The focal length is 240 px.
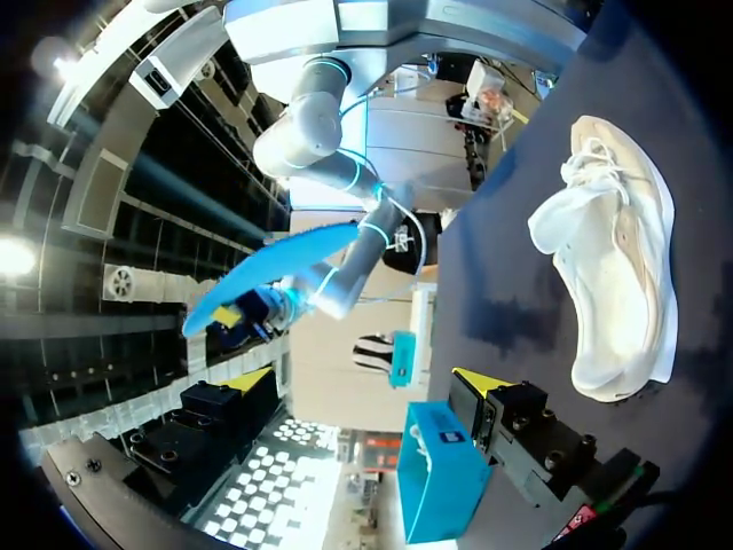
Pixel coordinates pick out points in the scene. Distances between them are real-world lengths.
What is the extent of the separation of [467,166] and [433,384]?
228.6 cm

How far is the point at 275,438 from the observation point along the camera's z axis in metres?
5.800

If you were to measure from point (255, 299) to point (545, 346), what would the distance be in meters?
0.471

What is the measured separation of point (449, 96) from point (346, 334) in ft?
9.490

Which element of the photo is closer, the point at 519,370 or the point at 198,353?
the point at 519,370

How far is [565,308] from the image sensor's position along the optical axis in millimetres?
255

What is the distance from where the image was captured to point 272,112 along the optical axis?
5.038 m

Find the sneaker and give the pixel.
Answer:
[613,264]

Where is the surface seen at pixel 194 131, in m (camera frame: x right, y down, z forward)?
(-3.198, -2.808, 3.047)

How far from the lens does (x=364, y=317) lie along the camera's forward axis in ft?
7.636

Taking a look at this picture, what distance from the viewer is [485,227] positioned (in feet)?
1.856

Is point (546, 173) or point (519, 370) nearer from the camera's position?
point (546, 173)

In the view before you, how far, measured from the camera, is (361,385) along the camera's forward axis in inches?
93.69

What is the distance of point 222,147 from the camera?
3893 mm

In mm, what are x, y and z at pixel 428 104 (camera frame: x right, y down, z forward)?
(752, -2052, 2212)

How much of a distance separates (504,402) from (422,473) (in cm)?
83.7

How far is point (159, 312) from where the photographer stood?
316.8cm

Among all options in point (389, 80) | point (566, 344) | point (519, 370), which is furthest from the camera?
point (389, 80)
